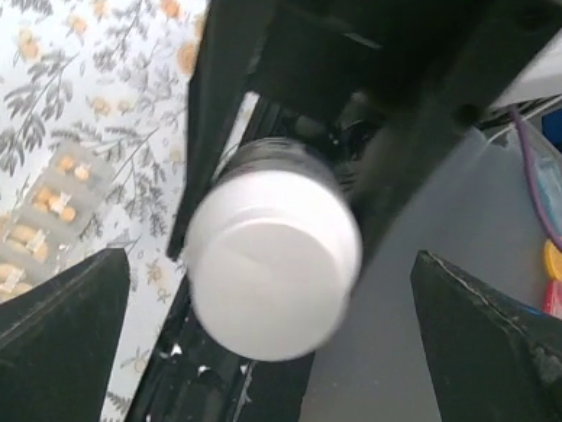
How far is it from the fingertips to the white cap?
1.3 cm.

